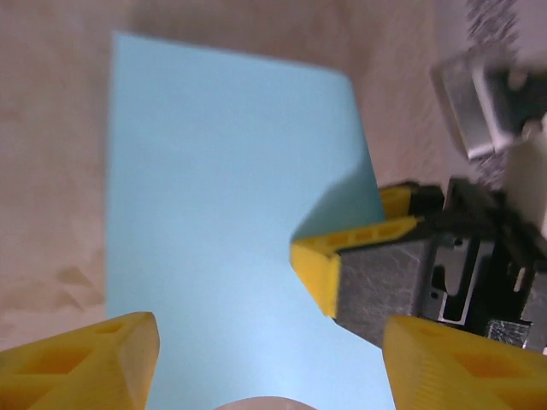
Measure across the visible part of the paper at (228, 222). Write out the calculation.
True size: about 13.3 cm
Opposite edges: (107, 222), (374, 222)
Size in pixels = 374 - 107 = 267 px
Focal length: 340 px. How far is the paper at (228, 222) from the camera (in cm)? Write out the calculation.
Depth = focal length * true size / size in pixels = 340 * 13.3 / 267 = 16.9 cm
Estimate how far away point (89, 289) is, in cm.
15.2
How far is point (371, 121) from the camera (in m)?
0.37
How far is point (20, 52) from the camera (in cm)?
13.5
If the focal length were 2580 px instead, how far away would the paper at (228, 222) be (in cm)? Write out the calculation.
Depth = focal length * true size / size in pixels = 2580 * 13.3 / 267 = 128.5 cm
